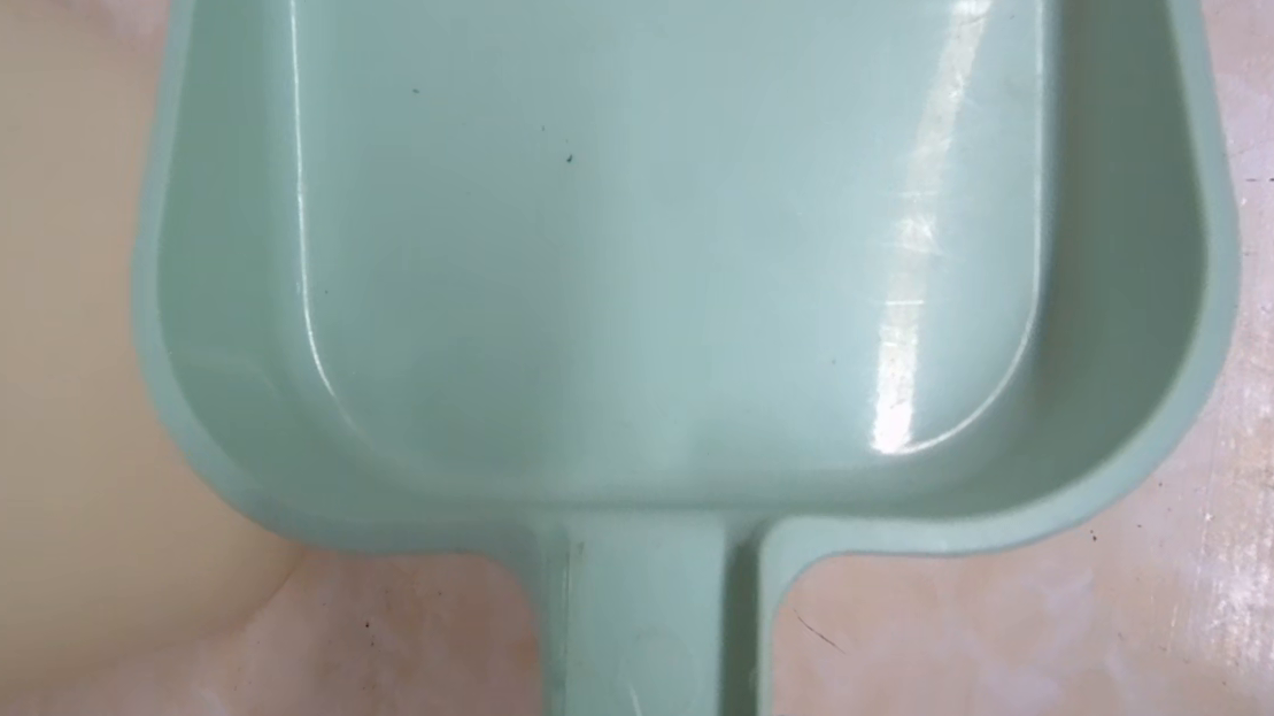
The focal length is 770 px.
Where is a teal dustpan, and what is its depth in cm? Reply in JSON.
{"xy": [688, 226], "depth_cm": 12.1}
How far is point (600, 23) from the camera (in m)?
0.123
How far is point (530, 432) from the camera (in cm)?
12.2
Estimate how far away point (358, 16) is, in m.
0.127
